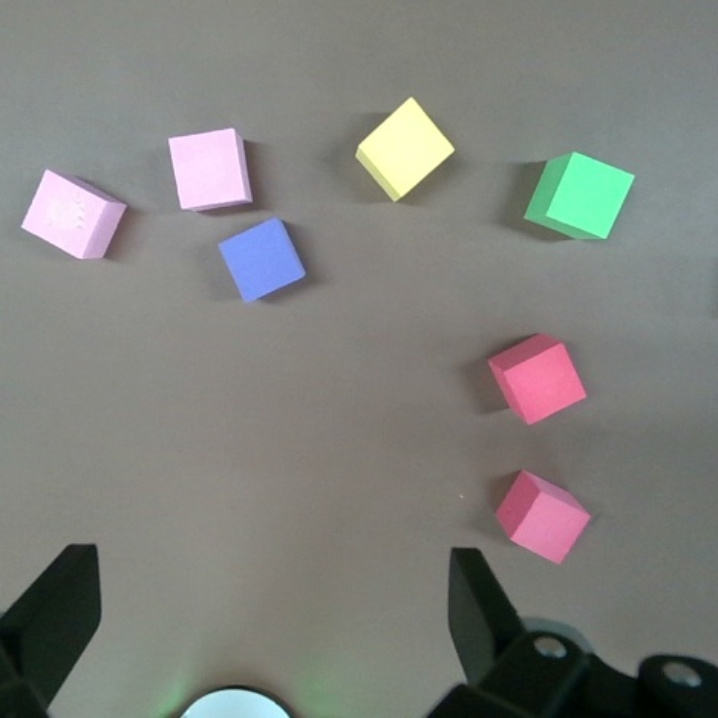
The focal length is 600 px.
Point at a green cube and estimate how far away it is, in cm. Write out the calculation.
Position in the image: (579, 193)
Edge pixels: (539, 180), (619, 212)
Span in the image = √((619 − 539)² + (212 − 180)²) = 86 px
Actual span ≈ 7.8 cm
Distance = focal length × actual span / span in the image = 600 × 7.8 / 86 = 54.4 cm
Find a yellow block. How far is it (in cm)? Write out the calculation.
Position in the image: (406, 147)
Edge pixels: (372, 176), (433, 123)
Span in the image = √((433 − 372)² + (176 − 123)²) = 81 px
Actual span ≈ 7.0 cm
Distance = focal length × actual span / span in the image = 600 × 7.0 / 81 = 51.9 cm
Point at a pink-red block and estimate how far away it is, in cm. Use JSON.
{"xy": [542, 518], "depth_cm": 59.1}
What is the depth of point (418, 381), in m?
0.630
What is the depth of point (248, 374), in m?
0.632
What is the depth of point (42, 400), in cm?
64.3
